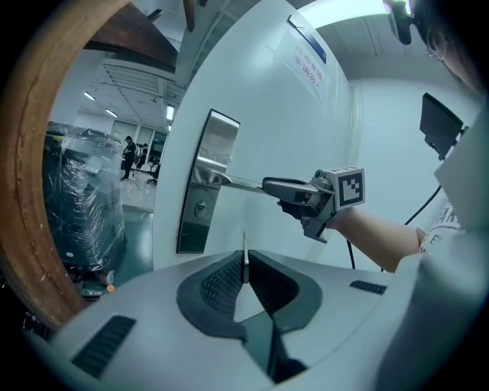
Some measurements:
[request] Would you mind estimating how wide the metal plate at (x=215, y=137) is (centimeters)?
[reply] 6.8 centimeters.
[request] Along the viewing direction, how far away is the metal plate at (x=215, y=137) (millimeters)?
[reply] 211 millimeters.
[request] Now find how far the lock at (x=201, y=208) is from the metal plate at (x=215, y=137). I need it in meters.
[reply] 0.149 meters.
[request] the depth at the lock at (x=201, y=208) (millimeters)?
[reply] 238 millimeters.
